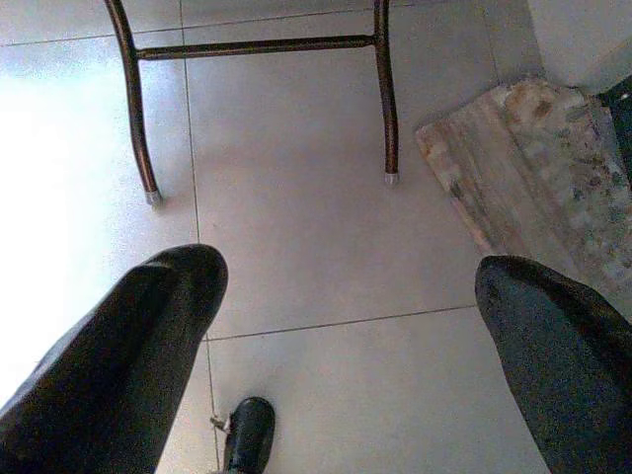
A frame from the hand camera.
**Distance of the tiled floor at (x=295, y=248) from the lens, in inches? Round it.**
25 in

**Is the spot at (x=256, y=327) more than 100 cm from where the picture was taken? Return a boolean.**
False

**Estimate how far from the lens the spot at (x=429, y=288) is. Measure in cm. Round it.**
64 cm

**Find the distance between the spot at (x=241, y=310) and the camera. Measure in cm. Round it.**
63 cm

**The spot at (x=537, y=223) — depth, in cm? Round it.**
65 cm

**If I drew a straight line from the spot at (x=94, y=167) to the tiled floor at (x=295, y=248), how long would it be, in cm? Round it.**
36 cm

